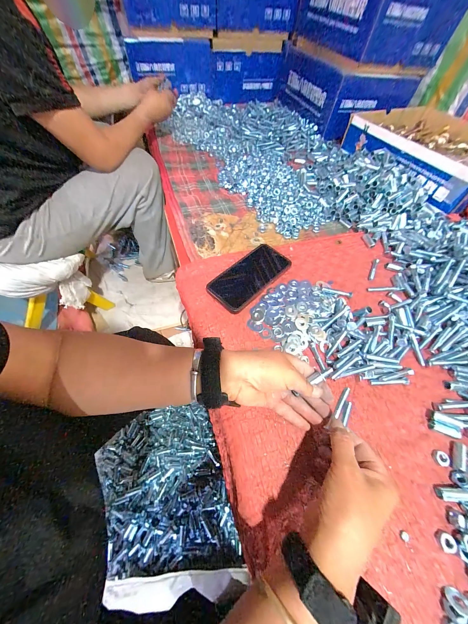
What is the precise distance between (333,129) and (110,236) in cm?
100.4

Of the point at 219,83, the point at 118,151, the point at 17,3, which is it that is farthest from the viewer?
the point at 219,83

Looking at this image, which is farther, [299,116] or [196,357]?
[299,116]

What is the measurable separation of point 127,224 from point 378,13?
0.913 m

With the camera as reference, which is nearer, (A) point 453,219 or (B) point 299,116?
(A) point 453,219

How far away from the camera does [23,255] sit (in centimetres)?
57.3

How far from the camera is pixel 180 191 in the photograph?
1.931ft

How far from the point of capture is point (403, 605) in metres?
0.231

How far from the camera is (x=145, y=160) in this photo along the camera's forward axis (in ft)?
2.041

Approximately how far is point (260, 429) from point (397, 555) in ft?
0.626

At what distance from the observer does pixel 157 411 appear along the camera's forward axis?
70.8 centimetres

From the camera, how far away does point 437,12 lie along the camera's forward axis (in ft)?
2.078

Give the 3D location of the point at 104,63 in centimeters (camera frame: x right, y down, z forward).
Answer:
(-63.8, -122.0, 110.4)

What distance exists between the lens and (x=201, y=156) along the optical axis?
2.319ft

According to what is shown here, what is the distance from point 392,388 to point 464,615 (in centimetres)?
22.1

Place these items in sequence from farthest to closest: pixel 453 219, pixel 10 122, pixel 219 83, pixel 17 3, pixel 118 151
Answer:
1. pixel 219 83
2. pixel 118 151
3. pixel 453 219
4. pixel 10 122
5. pixel 17 3

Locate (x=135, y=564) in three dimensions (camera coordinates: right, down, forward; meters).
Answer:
(-0.221, 0.568, 0.505)

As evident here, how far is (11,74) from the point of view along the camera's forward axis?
389 mm

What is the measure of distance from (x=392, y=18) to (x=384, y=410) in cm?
102.3

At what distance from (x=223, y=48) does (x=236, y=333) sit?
1.088m

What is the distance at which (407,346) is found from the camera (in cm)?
37.3

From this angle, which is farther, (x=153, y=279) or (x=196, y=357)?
(x=153, y=279)

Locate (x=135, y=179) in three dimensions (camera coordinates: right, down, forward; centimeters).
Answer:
(-27.2, -36.6, 62.2)
